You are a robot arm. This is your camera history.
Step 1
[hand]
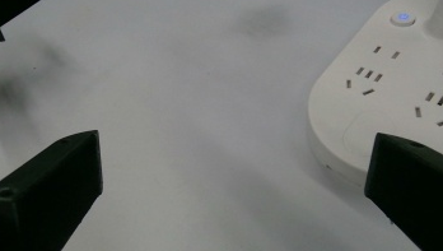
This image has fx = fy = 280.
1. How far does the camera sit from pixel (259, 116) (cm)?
23.6
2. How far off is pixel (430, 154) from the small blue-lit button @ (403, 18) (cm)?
18.1
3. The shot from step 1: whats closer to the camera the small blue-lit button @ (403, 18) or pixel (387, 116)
pixel (387, 116)
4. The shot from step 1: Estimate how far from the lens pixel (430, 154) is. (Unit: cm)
7.8
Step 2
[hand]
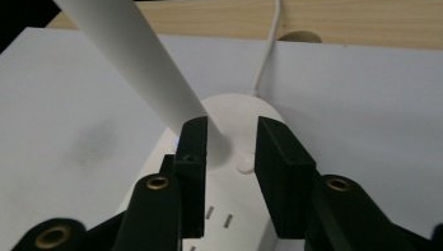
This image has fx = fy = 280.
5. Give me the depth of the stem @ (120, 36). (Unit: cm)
9.8
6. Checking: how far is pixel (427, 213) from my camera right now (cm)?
15.5
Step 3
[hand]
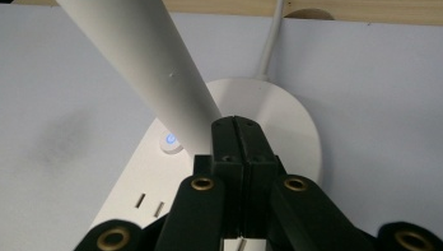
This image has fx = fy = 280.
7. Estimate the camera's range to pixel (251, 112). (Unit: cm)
15.1
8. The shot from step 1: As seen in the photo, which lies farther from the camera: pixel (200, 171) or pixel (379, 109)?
pixel (200, 171)
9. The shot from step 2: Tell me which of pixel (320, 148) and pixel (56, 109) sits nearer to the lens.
pixel (320, 148)
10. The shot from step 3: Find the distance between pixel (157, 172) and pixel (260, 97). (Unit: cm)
6.9
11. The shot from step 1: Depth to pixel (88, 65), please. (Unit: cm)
33.5
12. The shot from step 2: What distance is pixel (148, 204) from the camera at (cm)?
6.2
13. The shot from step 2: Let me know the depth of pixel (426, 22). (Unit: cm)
24.0
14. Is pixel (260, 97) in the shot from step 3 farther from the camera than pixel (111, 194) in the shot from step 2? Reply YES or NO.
NO
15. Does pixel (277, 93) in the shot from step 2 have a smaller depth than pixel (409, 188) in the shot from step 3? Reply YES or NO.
NO
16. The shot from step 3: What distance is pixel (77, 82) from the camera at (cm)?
25.8
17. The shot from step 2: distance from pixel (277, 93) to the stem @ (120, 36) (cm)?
15.6
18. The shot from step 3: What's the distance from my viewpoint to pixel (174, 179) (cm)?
14.2
